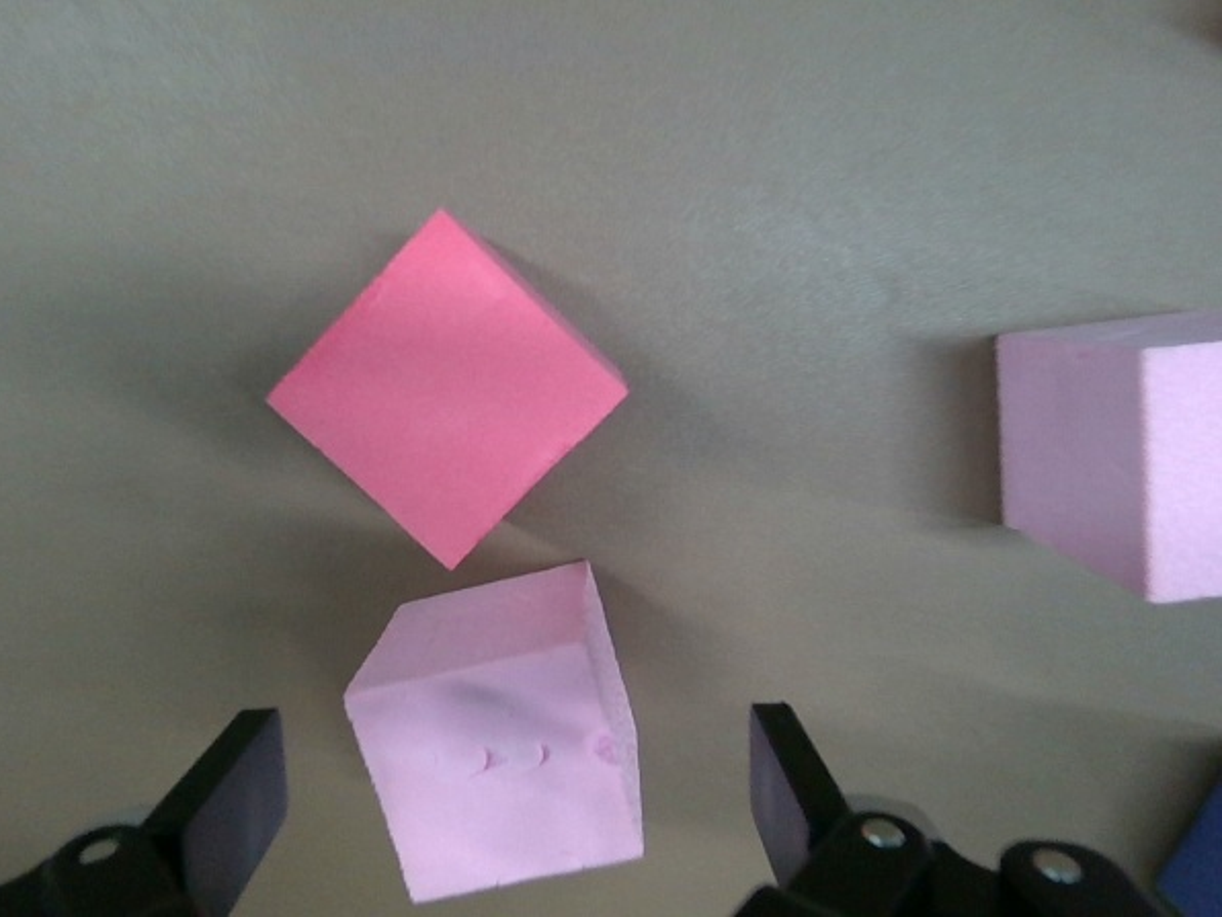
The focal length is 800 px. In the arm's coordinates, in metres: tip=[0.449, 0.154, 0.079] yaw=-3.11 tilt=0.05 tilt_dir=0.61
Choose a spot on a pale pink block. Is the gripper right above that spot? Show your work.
Pale pink block: pixel (1110, 405)
Where the gripper would land: (526, 677)
Error right in the picture ≈ 0.137 m
Error up in the picture ≈ 0.060 m
Picture right, in the arm's axes = (cos(yaw), sin(yaw)) = (cos(-3.11), sin(-3.11)) = (-1.000, -0.032)
Picture up, in the arm's axes = (-sin(yaw), cos(yaw)) = (0.032, -1.000)
Move = error right × picture right + error up × picture up = 0.137 × (-1.000, -0.032) + 0.060 × (0.032, -1.000) = (-0.135, -0.064) m
Target = tip + move = (0.449, 0.154) + (-0.135, -0.064) = (0.314, 0.090) m
Length of the move = √((-0.135)² + (-0.064)²) = 0.149 m
Lined up (within 0.02 m)? 0.149 ≥ 0.02, so no
